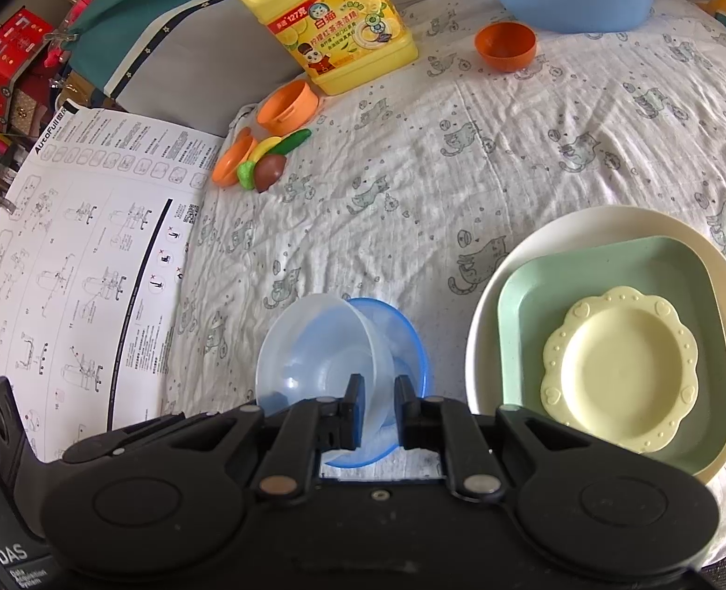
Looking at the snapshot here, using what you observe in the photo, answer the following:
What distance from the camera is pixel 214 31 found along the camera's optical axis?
0.44 meters

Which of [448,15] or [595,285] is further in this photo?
[448,15]

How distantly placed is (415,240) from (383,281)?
0.04 metres

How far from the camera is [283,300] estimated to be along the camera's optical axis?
324 mm

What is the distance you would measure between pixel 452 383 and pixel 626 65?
1.133 feet

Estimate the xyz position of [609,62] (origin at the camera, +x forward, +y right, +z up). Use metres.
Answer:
(0.219, 0.240, 0.234)

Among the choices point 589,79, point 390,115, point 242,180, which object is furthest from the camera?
point 242,180

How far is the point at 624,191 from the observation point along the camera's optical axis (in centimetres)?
18.5

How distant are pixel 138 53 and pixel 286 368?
2.410ft

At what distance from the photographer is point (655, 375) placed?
0.445 feet

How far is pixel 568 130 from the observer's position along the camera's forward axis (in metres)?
0.23

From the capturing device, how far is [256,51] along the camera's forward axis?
0.49 meters

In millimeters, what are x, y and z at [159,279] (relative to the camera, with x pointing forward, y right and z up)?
(502, -336, 27)

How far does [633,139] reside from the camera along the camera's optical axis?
0.622 ft

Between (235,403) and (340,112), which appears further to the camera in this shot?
(340,112)

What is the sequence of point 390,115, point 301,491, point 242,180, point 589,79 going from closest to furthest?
point 301,491 → point 589,79 → point 390,115 → point 242,180

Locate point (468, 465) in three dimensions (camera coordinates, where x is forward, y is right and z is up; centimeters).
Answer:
(6.0, 2.0, -3.4)

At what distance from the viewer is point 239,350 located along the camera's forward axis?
13.11 inches

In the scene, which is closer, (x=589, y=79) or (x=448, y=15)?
(x=589, y=79)

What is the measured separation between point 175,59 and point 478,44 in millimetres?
570

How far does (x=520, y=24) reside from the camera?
0.25 m

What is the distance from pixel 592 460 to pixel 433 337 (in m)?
0.18

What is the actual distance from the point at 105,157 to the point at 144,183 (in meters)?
0.14
